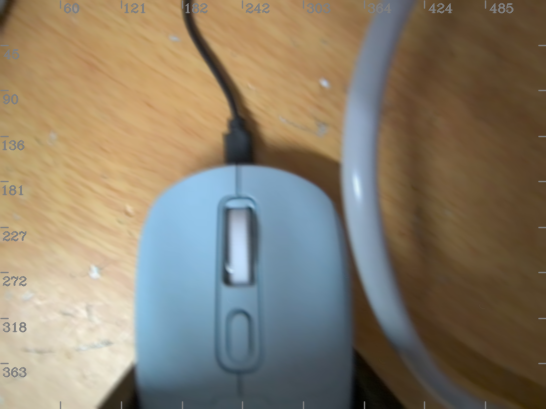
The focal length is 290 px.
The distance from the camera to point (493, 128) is ten centimetres.
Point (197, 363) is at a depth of six centimetres.
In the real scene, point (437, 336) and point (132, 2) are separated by fifteen centimetres, point to point.
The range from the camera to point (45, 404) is nine centimetres.
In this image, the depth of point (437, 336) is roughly ten centimetres.
